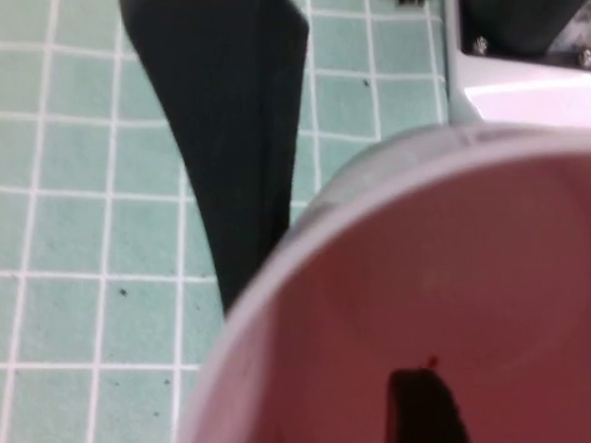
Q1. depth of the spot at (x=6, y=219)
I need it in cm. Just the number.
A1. 39.0

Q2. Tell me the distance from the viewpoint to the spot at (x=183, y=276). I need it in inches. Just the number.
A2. 15.7

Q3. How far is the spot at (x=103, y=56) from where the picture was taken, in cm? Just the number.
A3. 44.7

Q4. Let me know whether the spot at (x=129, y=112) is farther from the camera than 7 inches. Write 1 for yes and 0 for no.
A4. 1

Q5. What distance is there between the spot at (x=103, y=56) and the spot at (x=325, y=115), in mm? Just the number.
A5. 135

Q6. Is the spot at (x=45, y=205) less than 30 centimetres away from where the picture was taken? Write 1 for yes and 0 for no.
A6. 0

